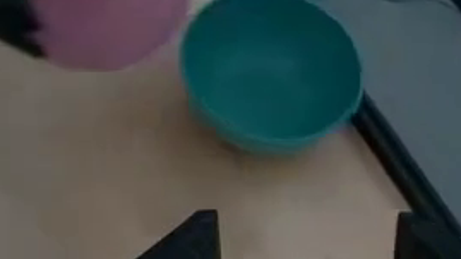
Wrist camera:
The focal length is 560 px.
[request] How wide must the gripper open to fit around the teal bowl seen at (271,64)? I need it in centimetres.
[reply] 16.0 cm
[request] Can you tell how far the teal bowl seen at (271,64) is from the camera? I need it in centimetres.
[reply] 53.1 cm
